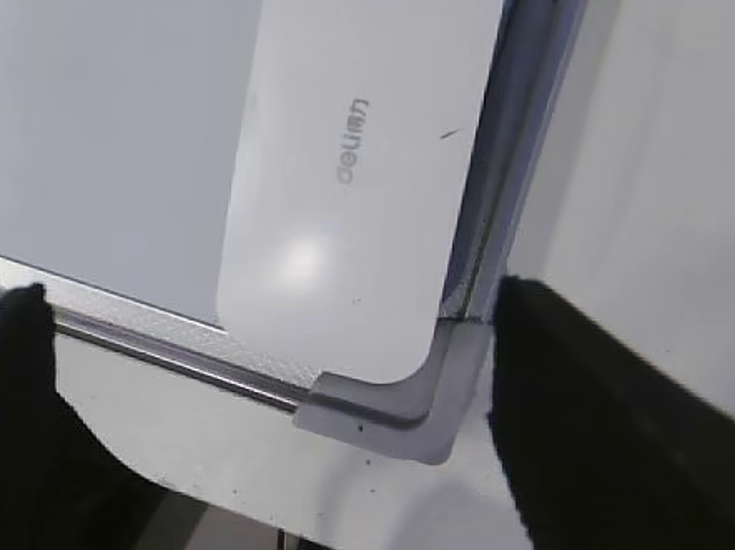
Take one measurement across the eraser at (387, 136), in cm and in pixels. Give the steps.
Real size ≈ 6.3 cm
Endpoints: (245, 109), (470, 153)
Size in pixels = √((470 − 245)² + (153 − 109)²) = 229 px
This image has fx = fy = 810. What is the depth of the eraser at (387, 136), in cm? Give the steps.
Depth = focal length × real size / size in pixels = 810 × 6.3 / 229 = 22.3 cm
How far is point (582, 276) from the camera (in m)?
0.25
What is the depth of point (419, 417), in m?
0.25
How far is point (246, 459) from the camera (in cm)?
28.0
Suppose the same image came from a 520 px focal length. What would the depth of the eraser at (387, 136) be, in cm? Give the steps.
Depth = focal length × real size / size in pixels = 520 × 6.3 / 229 = 14.3 cm
